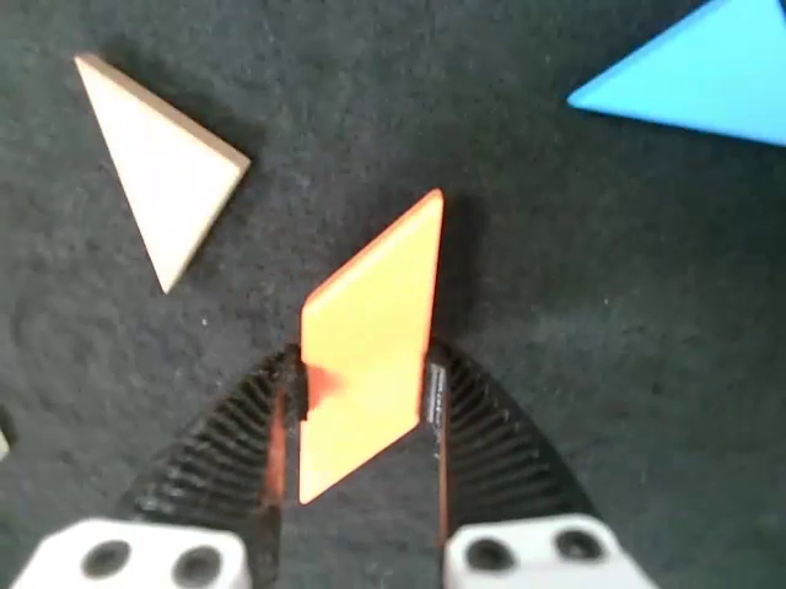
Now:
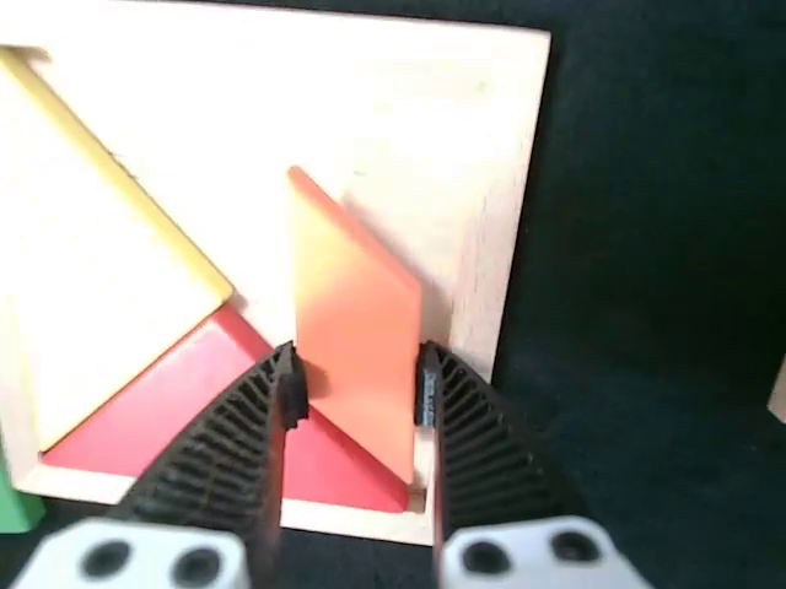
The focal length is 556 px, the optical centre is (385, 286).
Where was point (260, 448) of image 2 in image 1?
on the gripper
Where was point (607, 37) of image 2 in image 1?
out of view
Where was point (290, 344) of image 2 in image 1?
moved
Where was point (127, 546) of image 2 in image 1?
on the gripper
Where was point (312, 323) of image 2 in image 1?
moved
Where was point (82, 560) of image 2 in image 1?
on the gripper
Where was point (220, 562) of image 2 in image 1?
on the gripper
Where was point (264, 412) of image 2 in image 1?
on the gripper
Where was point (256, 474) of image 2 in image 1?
on the gripper
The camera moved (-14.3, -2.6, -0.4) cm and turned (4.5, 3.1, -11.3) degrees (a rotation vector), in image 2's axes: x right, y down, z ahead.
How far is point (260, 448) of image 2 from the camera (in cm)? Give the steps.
In image 1: it moves with the camera, so can't triangulate
Depth ≈ 9.7 cm
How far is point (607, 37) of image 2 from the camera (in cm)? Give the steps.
In image 1: out of view, so can't triangulate
Depth ≈ 11.2 cm
